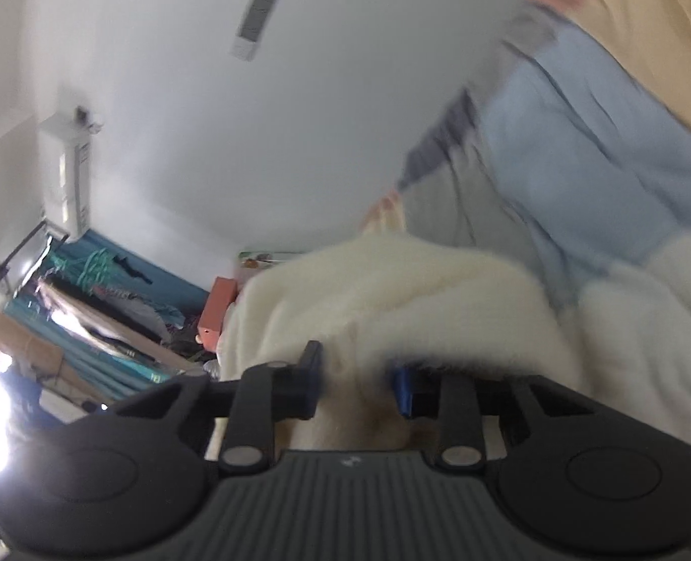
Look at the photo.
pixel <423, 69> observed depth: 1.23 meters
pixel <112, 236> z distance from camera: 2.10 meters
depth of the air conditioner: 1.56 meters
